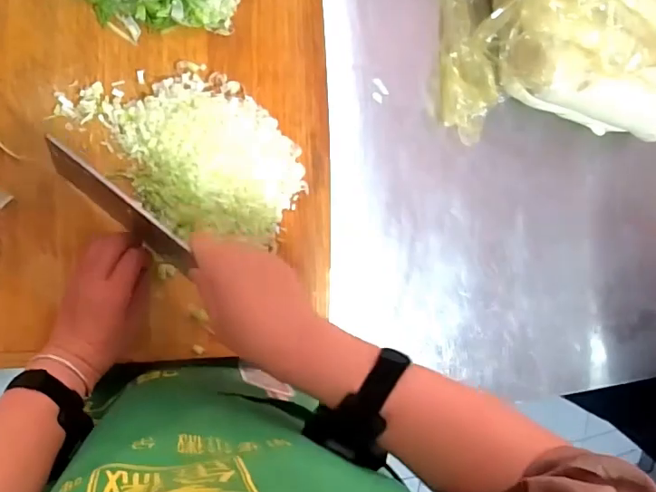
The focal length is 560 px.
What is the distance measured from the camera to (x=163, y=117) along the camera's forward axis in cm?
52.9

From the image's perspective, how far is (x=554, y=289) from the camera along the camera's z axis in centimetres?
79.6

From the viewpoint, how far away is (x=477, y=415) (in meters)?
0.360

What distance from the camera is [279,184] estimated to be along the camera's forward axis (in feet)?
1.906

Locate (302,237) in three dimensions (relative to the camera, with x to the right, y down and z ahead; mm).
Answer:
(-28, -9, 610)

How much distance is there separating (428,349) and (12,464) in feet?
1.734

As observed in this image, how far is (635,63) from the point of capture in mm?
661

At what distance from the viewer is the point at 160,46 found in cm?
54.3

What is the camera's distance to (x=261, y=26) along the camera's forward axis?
1.907 feet

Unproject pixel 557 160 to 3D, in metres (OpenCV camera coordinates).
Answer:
(0.359, -0.137, 0.807)

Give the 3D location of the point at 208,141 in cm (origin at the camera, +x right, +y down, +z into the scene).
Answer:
(-11.5, -10.5, 53.8)

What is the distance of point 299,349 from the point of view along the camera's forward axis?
0.386 metres

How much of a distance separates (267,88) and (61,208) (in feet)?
0.831

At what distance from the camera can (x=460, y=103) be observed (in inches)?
27.11
